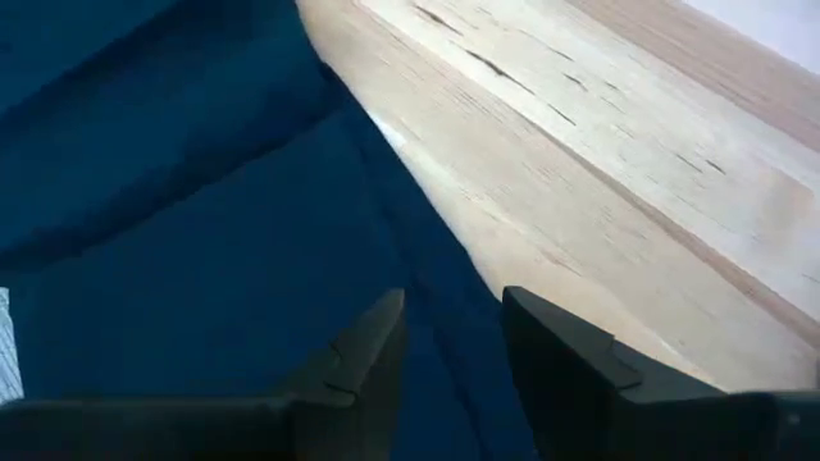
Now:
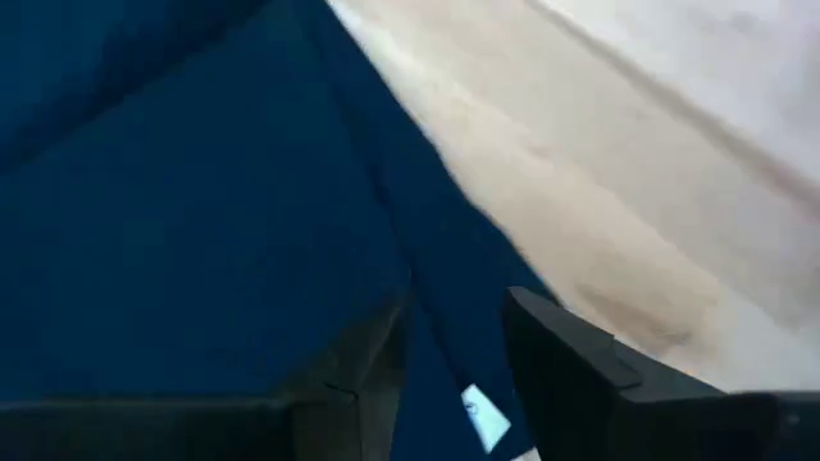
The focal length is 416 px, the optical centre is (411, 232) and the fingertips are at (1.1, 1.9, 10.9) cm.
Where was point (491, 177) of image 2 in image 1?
[513, 275]
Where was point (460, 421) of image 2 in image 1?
out of view
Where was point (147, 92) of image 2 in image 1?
[214, 185]
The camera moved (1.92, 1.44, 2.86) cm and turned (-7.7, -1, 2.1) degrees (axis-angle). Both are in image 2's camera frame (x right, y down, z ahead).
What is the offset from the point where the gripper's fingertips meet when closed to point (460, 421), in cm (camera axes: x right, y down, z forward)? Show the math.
Same point in image 1: out of view, so can't triangulate
Depth ≈ 16.1 cm
Right of the camera = (x − centre x) × depth / focal length = (460 − 411) × 16.1 / 416 = 1.9 cm
Down from the camera = (y − centre y) × depth / focal length = (421 − 232) × 16.1 / 416 = 7.3 cm
Offset = (right, down, depth) − fingertips = (1.9, 7.3, 16.1) − (1.1, 1.9, 10.9) = (0.8, 5.4, 5.2) cm
Would the fingertips close on that exact spot? no
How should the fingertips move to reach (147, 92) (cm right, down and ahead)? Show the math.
Same point in image 1: (214, 185)
Lens distortion: small
Without the rotation = (214, 185) rotated by (7.7, 1, -2.1) degrees = (216, 135)
Shift in x = 216 − 147 = 69 px
Pixels from centre = 216 − 411 = -195 px
Depth = (focal length × move right − pixels from centre × move ahead) / shift = (416 × 1.92 − (-195) × 2.86) / 69 = (798.72 − (-557.7)) / 69 = 1356.42 / 69 = 19.7 cm
Right of the camera = (x − centre x) × depth / focal length = (147 − 411) × 19.7 / 416 = -12.5 cm
Down from the camera = (y − centre y) × depth / focal length = (92 − 232) × 19.7 / 416 = -6.6 cm
Offset = (right, down, depth) − fingertips = (-12.5, -6.6, 19.7) − (1.1, 1.9, 10.9) = (-13.6, -8.5, 8.8) cm
Would the fingertips close on that exact spot? no
